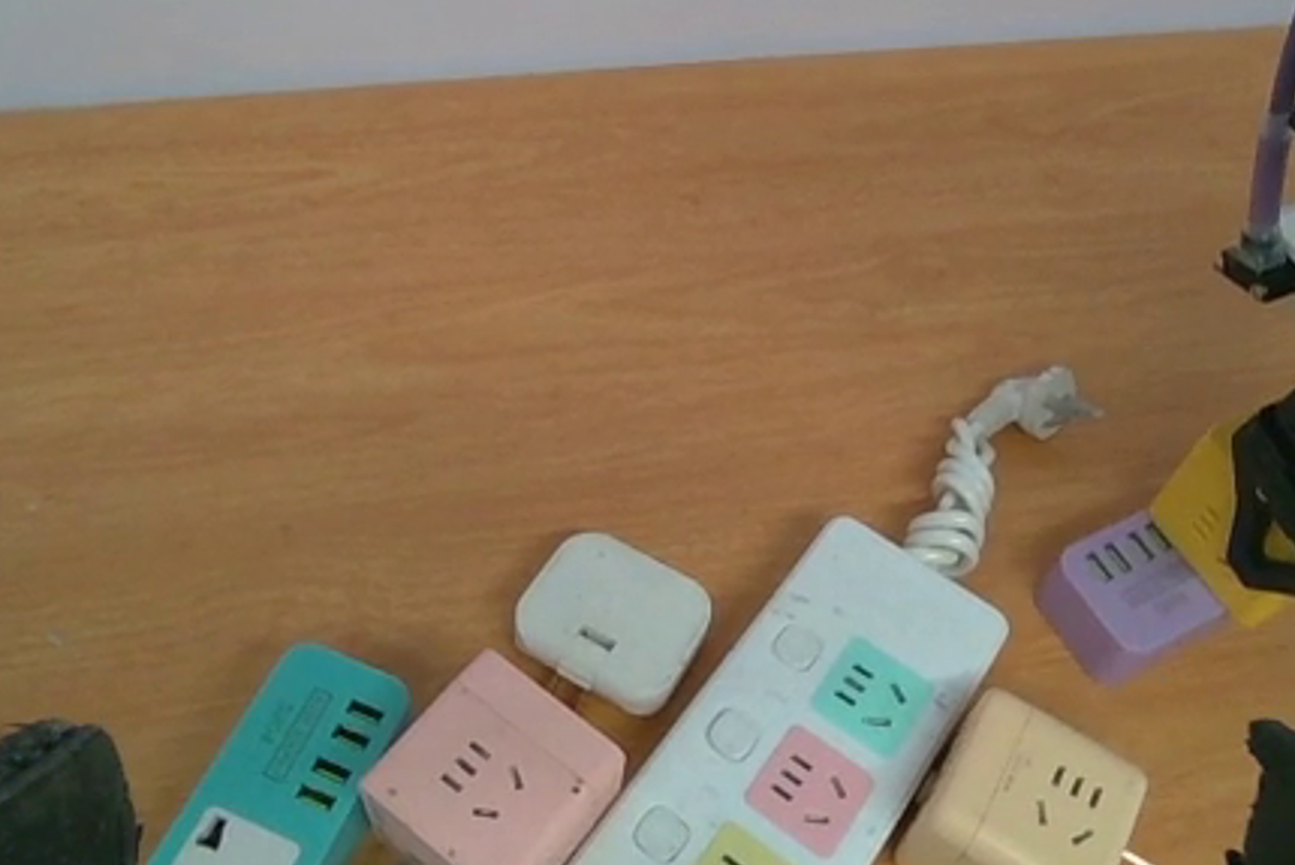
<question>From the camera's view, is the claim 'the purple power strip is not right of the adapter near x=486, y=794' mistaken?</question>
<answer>Yes.</answer>
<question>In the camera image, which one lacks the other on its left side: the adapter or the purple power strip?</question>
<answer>The adapter.</answer>
